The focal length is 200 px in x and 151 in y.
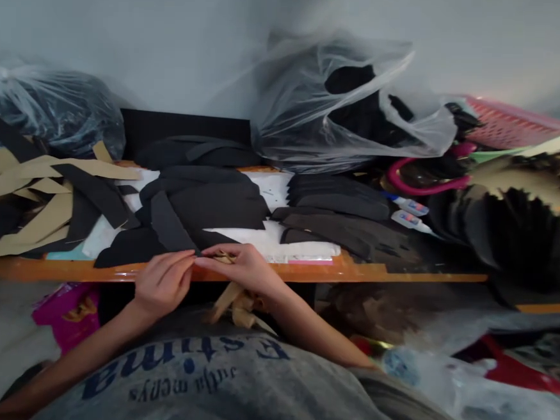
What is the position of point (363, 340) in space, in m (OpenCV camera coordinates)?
(0.297, 0.643, 0.845)

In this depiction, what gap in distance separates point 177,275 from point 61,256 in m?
0.261

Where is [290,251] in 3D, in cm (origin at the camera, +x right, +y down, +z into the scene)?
(1.8, 11.5, 43.3)

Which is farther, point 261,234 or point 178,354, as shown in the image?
point 261,234

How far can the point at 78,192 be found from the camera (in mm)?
304

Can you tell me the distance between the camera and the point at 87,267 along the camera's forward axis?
273 millimetres

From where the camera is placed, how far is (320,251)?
461mm

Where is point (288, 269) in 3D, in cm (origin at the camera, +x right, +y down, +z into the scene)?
(1.5, 15.2, 40.6)

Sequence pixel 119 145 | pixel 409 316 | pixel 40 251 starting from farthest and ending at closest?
pixel 409 316 > pixel 119 145 > pixel 40 251

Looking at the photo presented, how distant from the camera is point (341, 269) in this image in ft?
1.482

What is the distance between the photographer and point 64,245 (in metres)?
0.267

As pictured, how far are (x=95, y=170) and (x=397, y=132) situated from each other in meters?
0.630

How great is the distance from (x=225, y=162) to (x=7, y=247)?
467mm

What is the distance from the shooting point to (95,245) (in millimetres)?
291

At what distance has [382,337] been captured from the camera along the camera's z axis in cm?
95.2

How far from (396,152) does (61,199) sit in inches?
24.14

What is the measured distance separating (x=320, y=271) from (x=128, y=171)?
1.613 ft

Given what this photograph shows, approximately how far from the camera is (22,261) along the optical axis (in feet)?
0.767

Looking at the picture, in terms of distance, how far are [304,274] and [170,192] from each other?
13.34 inches

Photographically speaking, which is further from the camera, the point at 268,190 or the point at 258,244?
the point at 268,190

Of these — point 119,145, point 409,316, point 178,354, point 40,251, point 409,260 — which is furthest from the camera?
point 409,316

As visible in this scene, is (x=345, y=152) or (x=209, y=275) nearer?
(x=209, y=275)

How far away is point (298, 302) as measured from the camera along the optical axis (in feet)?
0.914
